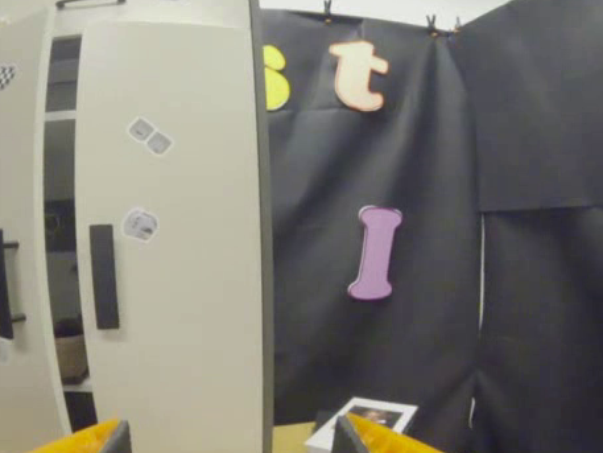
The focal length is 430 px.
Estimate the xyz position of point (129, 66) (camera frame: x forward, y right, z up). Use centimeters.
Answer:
(49.5, -21.8, 24.9)

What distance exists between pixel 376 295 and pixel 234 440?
29.05 inches

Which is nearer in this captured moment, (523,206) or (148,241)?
(148,241)

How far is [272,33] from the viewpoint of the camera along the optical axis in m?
1.21

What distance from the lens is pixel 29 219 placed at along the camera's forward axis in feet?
1.32

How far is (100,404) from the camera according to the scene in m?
0.48

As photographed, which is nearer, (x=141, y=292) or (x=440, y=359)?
(x=141, y=292)

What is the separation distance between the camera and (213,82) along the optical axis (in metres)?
0.56

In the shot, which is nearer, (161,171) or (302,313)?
(161,171)

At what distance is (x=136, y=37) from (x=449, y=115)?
1076mm

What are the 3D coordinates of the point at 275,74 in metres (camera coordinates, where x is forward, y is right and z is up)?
(1.191, -0.063, 0.515)

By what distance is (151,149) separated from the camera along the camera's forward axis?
51.3 cm

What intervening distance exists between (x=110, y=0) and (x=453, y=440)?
1.69 m

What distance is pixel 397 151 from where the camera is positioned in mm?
1250

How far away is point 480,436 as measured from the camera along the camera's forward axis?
1186mm

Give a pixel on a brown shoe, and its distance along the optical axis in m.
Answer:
[69, 355], 0.506 m

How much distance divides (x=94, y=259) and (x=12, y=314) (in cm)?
13.2

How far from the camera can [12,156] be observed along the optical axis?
1.338ft
